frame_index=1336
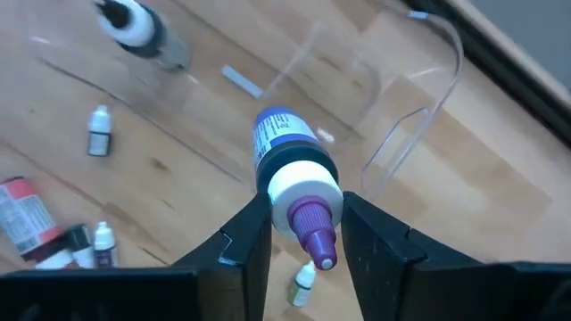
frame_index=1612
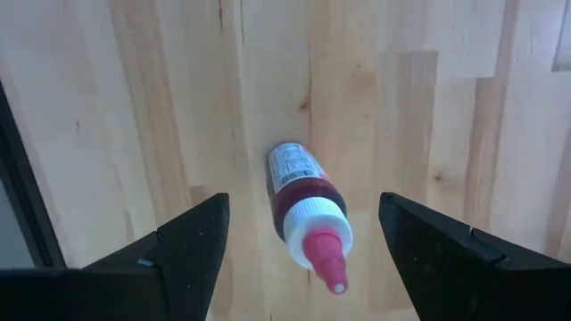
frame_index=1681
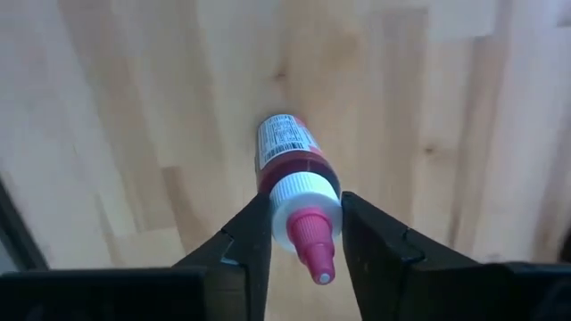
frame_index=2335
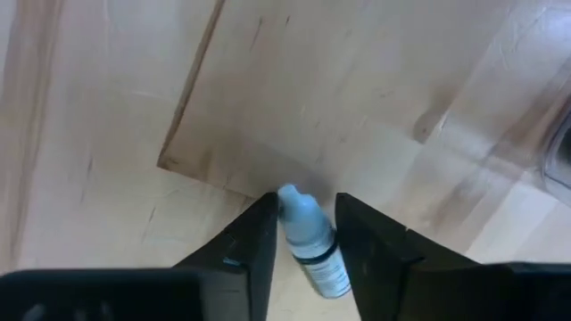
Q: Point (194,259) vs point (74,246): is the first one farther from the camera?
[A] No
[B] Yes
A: [A]
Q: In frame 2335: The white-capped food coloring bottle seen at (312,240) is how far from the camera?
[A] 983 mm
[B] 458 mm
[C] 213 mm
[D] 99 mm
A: [D]
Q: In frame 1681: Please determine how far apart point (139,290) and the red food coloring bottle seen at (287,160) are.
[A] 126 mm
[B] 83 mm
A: [B]
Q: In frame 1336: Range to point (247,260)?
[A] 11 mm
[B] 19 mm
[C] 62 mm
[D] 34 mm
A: [C]
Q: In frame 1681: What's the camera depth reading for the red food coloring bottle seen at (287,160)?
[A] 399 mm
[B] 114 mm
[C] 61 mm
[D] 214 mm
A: [B]
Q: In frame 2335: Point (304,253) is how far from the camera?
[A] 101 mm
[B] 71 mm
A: [A]
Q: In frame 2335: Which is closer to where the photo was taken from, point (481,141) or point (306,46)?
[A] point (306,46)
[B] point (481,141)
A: [A]
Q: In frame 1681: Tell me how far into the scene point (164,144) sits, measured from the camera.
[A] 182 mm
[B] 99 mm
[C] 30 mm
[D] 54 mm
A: [A]
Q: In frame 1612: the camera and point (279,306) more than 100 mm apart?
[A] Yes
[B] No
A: [A]
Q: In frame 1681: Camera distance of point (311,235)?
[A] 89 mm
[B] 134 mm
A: [A]
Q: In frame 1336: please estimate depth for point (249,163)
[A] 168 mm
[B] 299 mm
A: [B]
